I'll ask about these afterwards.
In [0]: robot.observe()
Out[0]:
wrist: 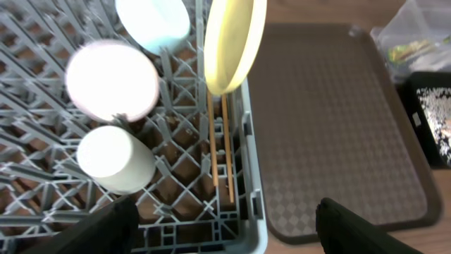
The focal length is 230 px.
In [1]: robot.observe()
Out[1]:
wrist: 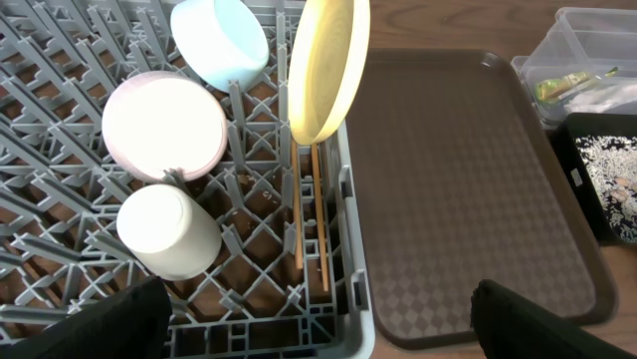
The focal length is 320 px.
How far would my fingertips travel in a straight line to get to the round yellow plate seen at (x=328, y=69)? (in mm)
299 mm.

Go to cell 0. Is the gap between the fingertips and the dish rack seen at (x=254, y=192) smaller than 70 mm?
No.

